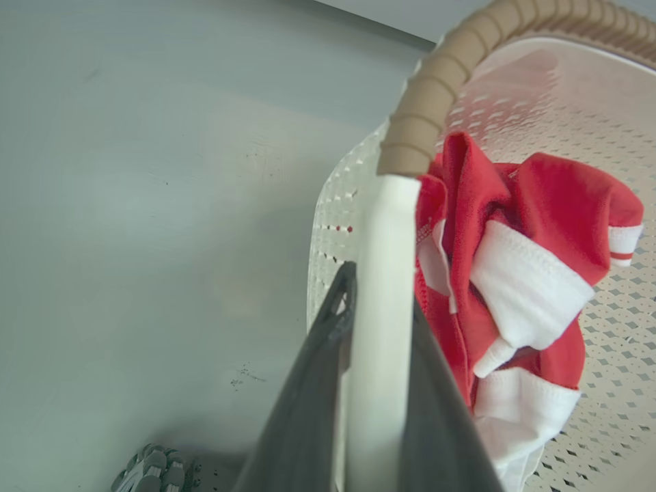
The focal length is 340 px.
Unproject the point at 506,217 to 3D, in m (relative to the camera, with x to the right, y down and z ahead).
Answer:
(0.066, -0.011, 0.118)

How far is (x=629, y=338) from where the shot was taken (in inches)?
8.54

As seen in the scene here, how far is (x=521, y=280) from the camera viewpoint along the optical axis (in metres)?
0.108

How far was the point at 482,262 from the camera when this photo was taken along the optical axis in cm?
11.5

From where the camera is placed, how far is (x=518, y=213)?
119mm

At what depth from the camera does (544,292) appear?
4.17 inches

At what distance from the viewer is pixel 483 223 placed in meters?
0.118

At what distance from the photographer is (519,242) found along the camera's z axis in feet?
0.354

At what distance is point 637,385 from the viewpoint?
0.681 feet

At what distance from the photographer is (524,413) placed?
126mm
